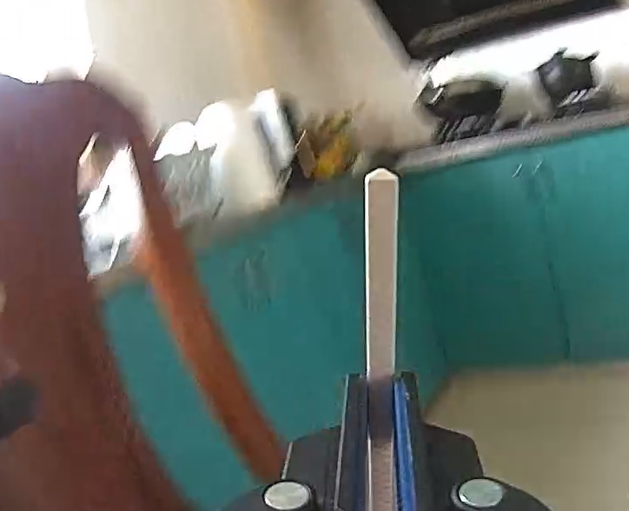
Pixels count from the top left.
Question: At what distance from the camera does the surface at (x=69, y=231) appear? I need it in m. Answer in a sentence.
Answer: That's 0.4 metres.

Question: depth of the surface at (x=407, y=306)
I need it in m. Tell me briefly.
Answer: Somewhere near 1.6 metres.

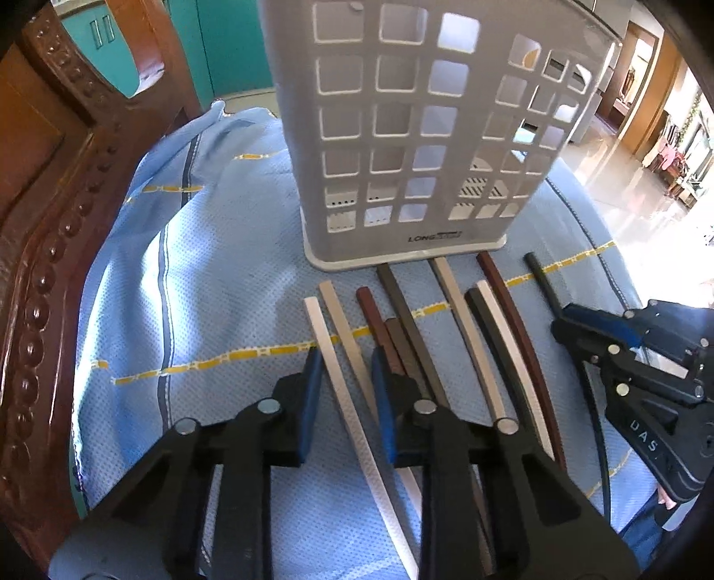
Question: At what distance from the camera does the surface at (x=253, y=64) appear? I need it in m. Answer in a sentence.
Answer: That's 1.0 metres.

